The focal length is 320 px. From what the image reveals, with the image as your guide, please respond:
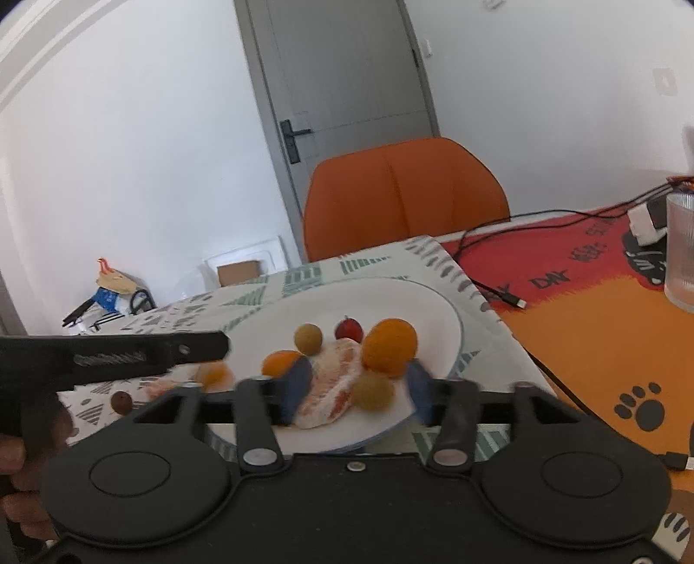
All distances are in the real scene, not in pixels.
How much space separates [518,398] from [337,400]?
13.9cm

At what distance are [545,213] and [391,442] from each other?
0.51 meters

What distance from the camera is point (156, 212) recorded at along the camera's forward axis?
153.2cm

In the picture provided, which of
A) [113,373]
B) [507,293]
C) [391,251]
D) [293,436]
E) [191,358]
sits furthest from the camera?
[391,251]

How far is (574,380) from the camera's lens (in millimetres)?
180

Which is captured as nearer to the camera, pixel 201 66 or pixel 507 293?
pixel 507 293

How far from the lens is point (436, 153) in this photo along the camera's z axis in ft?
2.34

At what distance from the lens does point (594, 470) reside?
42mm

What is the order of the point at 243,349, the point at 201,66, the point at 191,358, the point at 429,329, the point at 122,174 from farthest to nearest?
the point at 122,174 → the point at 201,66 → the point at 243,349 → the point at 429,329 → the point at 191,358

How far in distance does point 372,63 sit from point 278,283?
1.46 meters

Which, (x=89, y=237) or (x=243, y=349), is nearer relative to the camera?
(x=243, y=349)

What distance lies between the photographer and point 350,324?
0.27 meters

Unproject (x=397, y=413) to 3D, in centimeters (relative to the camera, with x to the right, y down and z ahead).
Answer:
(2.2, 6.9, 16.7)

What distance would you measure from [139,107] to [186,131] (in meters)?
0.37

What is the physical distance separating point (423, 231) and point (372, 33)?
4.277 feet

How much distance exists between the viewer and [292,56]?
1.31 metres

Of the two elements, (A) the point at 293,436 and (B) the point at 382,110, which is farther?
(B) the point at 382,110

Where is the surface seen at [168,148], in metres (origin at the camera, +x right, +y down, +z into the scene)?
(-1.012, -0.743, 1.407)

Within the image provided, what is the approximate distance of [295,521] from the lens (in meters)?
0.04

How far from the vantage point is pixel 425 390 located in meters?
0.09

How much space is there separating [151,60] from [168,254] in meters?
1.16

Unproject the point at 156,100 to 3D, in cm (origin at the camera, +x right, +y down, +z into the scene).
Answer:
(-108.5, -100.7, 129.0)

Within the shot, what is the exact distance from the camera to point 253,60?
4.229 feet
